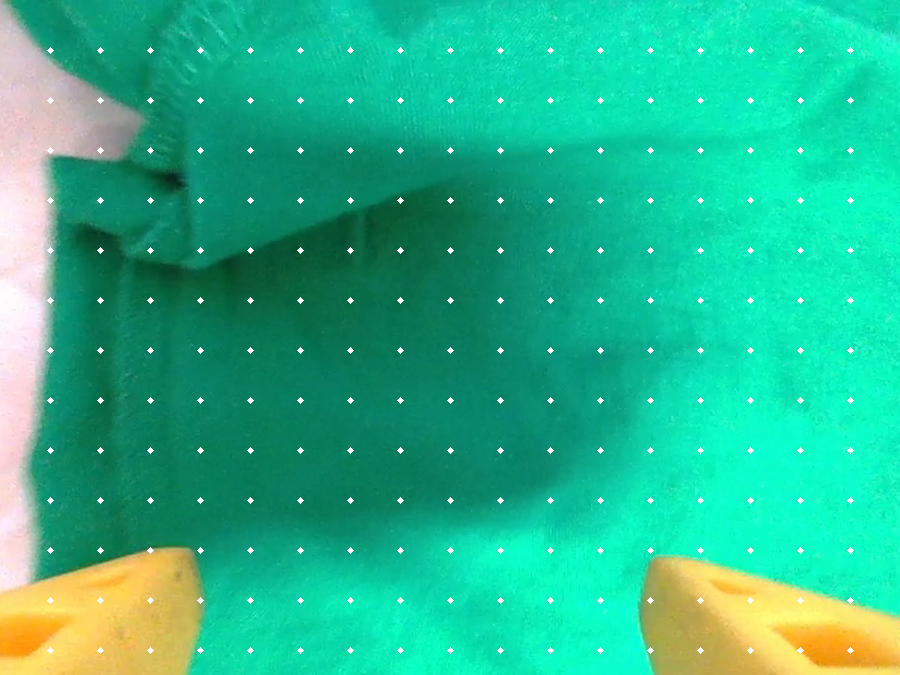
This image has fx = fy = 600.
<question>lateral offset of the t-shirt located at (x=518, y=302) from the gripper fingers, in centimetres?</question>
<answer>2.0 centimetres to the right</answer>
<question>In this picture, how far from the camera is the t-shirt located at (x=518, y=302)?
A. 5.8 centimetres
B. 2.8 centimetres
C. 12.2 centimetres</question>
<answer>C</answer>
